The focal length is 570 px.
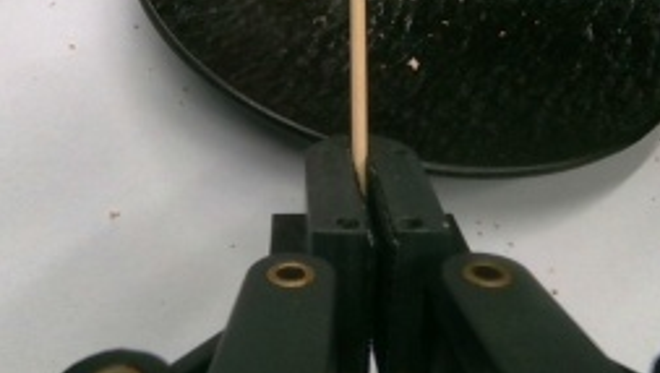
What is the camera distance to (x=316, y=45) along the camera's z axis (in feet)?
0.619

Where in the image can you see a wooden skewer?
(358, 61)

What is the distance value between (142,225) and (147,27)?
0.265 feet

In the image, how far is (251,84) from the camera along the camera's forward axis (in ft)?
0.529

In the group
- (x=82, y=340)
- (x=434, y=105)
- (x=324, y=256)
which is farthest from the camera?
(x=434, y=105)

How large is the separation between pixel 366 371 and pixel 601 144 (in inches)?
4.69

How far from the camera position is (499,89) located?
19.0 cm

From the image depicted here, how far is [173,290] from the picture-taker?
147mm

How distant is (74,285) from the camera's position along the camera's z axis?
14.3 cm

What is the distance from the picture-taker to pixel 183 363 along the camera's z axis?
68 millimetres

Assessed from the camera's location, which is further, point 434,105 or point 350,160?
point 434,105

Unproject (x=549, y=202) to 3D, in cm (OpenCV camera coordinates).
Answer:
(6.9, 0.5, 18.3)

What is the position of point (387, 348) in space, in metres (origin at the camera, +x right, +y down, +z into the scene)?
(0.008, 0.023, 0.082)

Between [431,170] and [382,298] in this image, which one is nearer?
[382,298]

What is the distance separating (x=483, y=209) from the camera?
0.177 meters

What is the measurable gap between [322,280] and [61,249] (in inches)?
4.07

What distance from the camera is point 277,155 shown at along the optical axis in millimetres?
176

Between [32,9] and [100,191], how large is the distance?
8.4 cm
